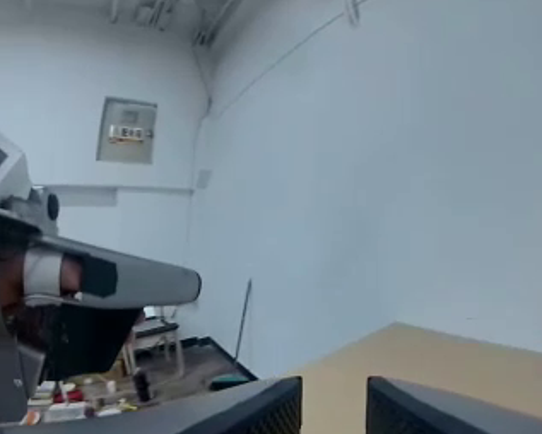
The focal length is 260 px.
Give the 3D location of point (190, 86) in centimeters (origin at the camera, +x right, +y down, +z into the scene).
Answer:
(-80.7, -125.9, 247.9)

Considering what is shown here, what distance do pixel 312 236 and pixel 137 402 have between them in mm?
1509

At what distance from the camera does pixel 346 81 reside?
1080mm

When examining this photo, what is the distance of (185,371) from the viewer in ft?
5.956

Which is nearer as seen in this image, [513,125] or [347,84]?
[513,125]

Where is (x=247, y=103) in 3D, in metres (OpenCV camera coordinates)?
(-0.192, -0.817, 1.873)

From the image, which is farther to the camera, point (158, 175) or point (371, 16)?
point (158, 175)

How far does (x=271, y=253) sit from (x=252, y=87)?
118.2 centimetres

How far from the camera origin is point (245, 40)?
1987 millimetres

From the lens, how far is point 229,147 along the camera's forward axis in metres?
2.049

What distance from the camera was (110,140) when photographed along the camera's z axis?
2156 mm

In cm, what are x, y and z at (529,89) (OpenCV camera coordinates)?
(68.5, -39.8, 47.5)

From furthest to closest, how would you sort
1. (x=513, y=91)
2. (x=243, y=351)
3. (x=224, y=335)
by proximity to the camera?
(x=224, y=335) > (x=243, y=351) > (x=513, y=91)

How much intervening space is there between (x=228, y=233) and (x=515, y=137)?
1.814 meters

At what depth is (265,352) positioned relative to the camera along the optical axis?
152.9cm

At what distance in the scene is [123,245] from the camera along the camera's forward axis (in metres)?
2.226

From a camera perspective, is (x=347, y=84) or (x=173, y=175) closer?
(x=347, y=84)

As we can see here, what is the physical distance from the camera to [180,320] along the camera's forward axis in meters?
2.397

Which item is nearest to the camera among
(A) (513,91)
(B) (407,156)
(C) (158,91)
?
(A) (513,91)

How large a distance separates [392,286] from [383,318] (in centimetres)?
13.5

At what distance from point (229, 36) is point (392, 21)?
5.967ft

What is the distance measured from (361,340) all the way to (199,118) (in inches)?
97.31

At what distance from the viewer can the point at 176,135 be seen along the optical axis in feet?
8.012
